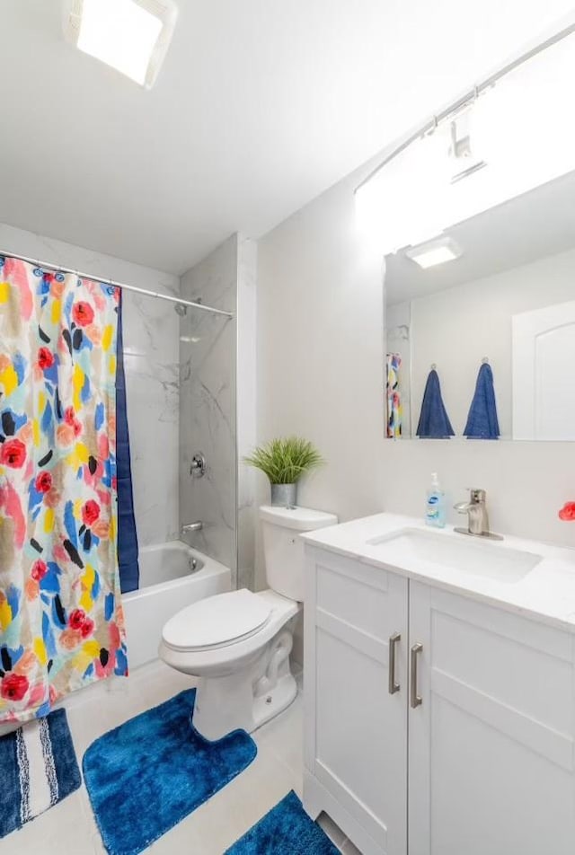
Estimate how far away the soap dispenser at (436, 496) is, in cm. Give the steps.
Opposite edges: (435, 473), (435, 527)
True span ≈ 18.2 cm
Apparent span = 527 - 473 = 54 px
Focal length ≈ 370 px
Depth = focal length × true span / apparent span = 370 × 18.2 / 54 = 124.7 cm
